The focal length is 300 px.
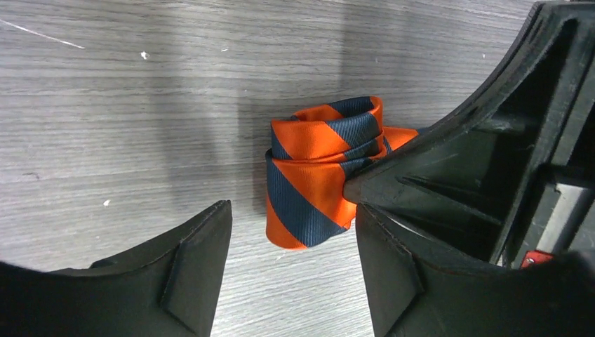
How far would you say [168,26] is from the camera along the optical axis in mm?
137

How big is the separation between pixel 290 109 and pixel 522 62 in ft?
0.354

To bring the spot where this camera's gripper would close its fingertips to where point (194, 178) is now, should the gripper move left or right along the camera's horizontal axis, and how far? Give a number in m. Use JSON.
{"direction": "left", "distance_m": 0.053}

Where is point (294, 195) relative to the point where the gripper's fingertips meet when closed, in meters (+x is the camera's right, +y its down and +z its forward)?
(0.001, -0.005, 0.000)

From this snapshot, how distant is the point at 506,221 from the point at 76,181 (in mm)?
185

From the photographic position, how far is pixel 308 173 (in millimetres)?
145

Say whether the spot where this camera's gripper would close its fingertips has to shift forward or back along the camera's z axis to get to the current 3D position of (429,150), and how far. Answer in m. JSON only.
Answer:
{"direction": "back", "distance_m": 0.020}

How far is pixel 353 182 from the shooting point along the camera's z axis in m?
0.157

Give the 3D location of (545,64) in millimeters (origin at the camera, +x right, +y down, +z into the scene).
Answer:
(77, -33, 93)

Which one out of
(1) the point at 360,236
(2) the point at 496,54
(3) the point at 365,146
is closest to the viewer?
(1) the point at 360,236

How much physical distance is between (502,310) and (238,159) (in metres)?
0.140

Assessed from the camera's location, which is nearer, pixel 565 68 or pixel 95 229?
pixel 565 68

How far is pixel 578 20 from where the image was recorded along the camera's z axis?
0.274 feet

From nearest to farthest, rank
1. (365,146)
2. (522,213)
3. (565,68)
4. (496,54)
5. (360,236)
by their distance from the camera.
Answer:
1. (565,68)
2. (522,213)
3. (360,236)
4. (365,146)
5. (496,54)

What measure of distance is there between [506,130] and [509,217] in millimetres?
33

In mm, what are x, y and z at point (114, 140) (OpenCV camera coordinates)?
(-86, -14, 141)

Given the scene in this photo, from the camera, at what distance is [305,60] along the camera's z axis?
0.549ft

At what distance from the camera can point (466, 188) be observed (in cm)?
13.1

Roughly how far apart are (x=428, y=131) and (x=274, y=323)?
0.164 m

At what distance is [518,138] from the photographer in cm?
10.9

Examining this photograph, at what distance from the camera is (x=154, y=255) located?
3.12 inches

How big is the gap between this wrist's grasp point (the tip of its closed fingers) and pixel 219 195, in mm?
46

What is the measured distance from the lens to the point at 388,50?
18.7 centimetres

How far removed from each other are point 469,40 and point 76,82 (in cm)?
23.7

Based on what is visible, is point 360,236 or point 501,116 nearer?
point 501,116

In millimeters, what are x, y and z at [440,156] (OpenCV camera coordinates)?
(61, -6, 129)

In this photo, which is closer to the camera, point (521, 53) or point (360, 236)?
point (521, 53)
